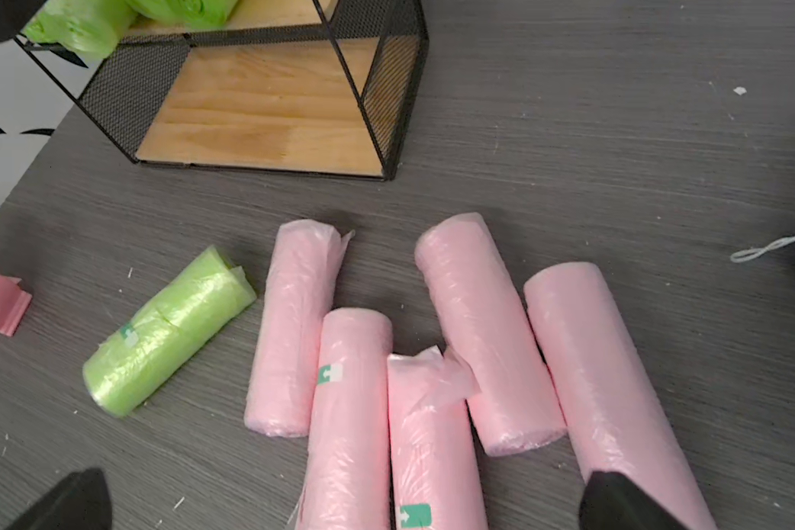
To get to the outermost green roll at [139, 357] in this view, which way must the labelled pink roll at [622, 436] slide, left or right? left
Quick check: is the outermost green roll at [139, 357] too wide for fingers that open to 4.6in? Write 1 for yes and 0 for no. 0
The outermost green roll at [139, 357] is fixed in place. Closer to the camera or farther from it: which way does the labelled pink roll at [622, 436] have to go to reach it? farther
